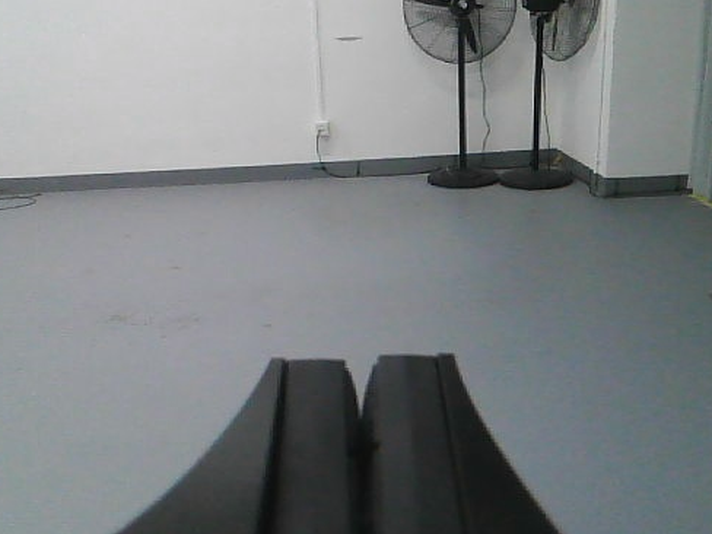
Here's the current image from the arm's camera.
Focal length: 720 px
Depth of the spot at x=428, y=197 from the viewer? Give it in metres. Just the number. 3.753
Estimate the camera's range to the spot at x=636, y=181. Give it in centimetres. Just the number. 353.1
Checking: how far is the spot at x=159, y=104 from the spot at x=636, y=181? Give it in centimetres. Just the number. 264.2
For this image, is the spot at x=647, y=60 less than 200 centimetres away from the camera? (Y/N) N
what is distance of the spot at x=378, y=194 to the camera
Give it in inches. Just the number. 151.0
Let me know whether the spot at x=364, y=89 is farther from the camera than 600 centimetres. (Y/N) N
